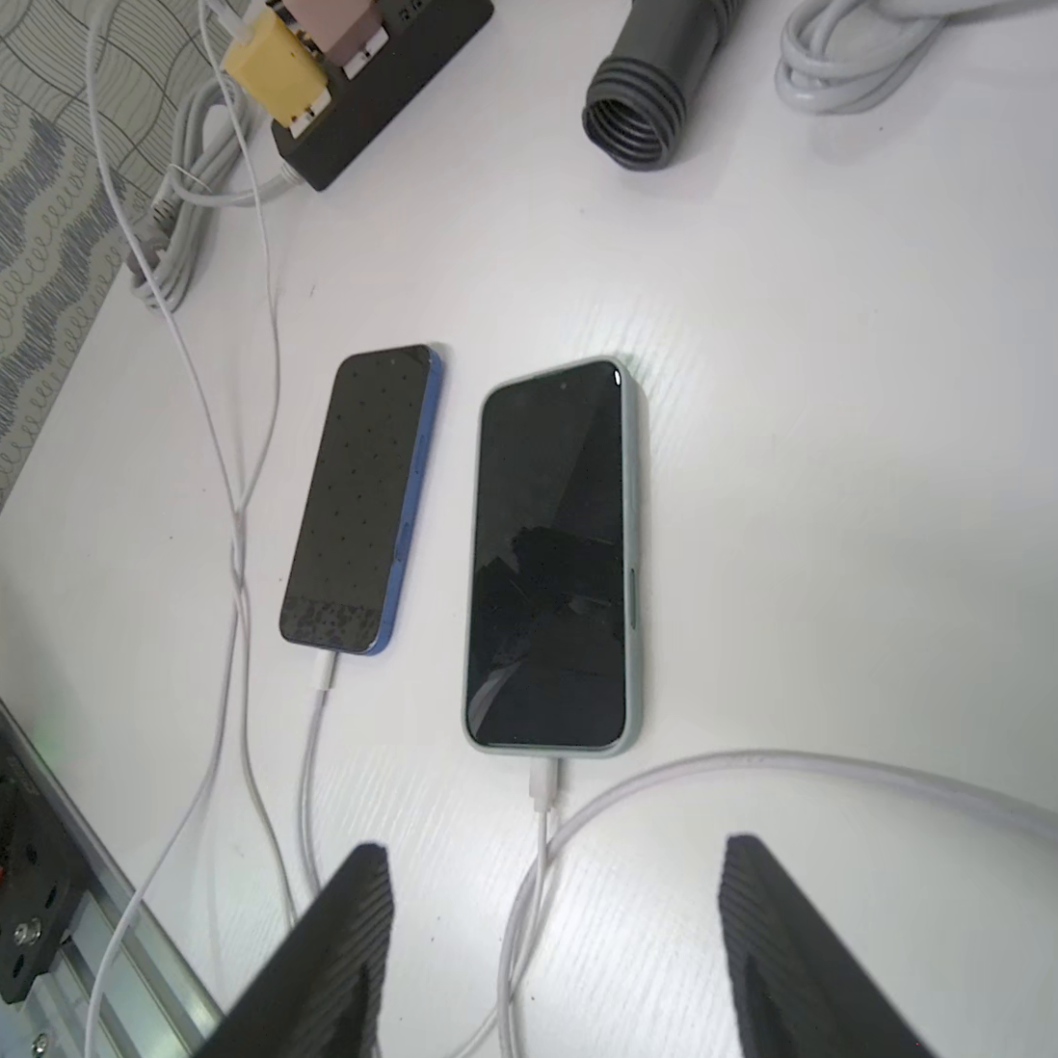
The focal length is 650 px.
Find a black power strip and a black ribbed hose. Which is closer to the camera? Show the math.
Black power strip: pixel (435, 9), depth: about 38.9 cm
Black ribbed hose: pixel (647, 129), depth: about 29.9 cm
Comparison: 29.9 < 38.9
Closer: black ribbed hose
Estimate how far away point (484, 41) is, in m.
0.40
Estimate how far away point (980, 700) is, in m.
0.19
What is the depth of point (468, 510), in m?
0.30
